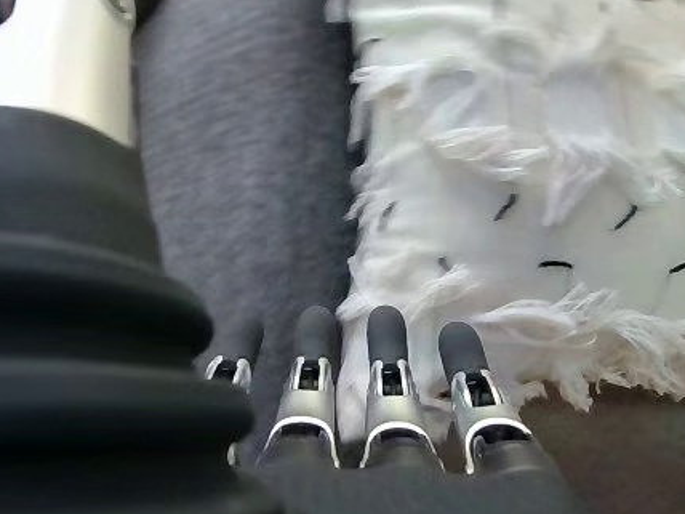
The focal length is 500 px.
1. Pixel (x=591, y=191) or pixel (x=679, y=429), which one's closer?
pixel (x=591, y=191)
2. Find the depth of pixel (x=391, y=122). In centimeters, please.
35
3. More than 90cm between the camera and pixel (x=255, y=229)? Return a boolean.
False
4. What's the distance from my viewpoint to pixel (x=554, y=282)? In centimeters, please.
32
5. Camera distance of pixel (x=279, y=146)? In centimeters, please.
39
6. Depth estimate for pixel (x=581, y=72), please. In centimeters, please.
33
